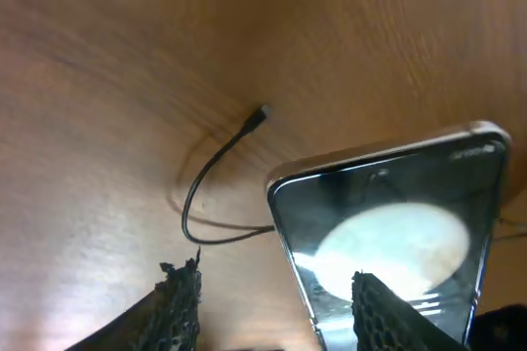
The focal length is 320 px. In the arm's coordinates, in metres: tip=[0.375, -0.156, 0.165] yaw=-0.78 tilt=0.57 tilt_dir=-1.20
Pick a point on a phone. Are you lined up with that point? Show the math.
Phone: pixel (385, 206)
Where the gripper would land: (150, 83)
Offset right in the image ≈ 0.038 m
Offset up in the image ≈ 0.016 m, ignoring height (the point only appears below the landing spot because of the viewpoint)
Image right, in the arm's axes = (cos(yaw), sin(yaw)) = (cos(-0.78), sin(-0.78)) = (0.711, -0.703)
Image up, in the arm's axes = (-sin(yaw), cos(yaw)) = (0.703, 0.711)
Move = offset right × image right + offset up × image up = 0.038 × (0.711, -0.703) + 0.016 × (0.703, 0.711) = (0.038, -0.015) m
Target = tip + move = (0.375, -0.156) + (0.038, -0.015) = (0.413, -0.171) m
Distance to move = √(0.038² + (-0.015)²) = 0.041 m
Lined up (within 0.02 m)? 0.041 ≥ 0.02, so no
